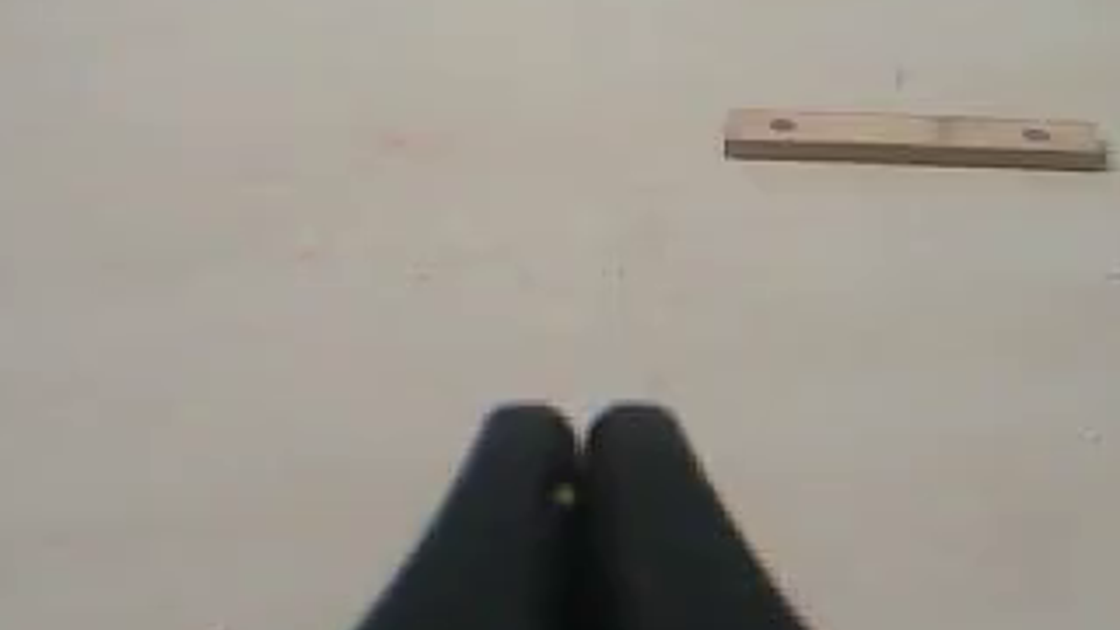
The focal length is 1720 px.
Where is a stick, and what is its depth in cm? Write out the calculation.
Position in the image: (911, 141)
Endpoints: (722, 133), (1107, 146)
Size in the image = sqrt((1107 - 722)^2 + (146 - 133)^2) = 385 px
Actual size: about 11.5 cm
Depth = focal length * actual size / size in the image = 1720 * 11.5 / 385 = 51.4 cm
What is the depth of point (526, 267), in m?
0.479
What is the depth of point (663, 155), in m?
0.530
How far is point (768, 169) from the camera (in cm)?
52.0
